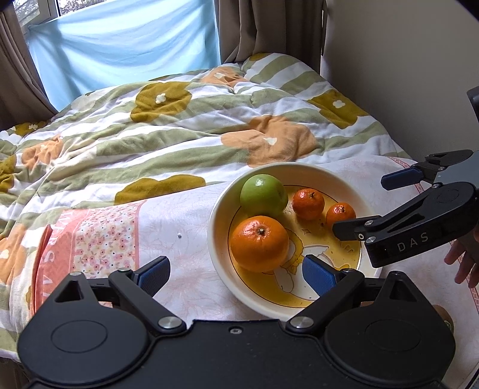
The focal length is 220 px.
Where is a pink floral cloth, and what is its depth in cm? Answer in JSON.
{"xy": [89, 239], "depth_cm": 26.7}
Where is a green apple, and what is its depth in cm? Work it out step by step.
Pixel: (263, 193)
Edge pixels: (240, 193), (288, 196)
Size in pixels = sqrt((288 - 240)**2 + (196 - 193)**2) = 48 px
Physical size ~ 5.5 cm
Distance from the camera = focal length * physical size / size in pixels = 220 * 5.5 / 48 = 25.2 cm
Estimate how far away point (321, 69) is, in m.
1.134
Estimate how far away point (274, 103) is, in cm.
72.8
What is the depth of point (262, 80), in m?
0.918
